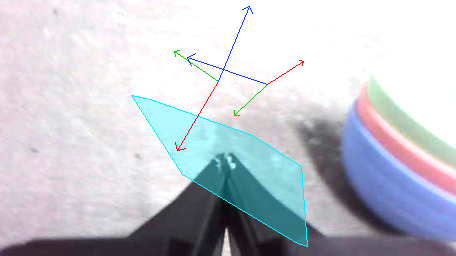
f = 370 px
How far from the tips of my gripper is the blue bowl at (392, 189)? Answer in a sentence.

It's 18.9 centimeters.

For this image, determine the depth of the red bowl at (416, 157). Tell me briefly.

Around 25.2 centimeters.

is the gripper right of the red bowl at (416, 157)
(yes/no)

no

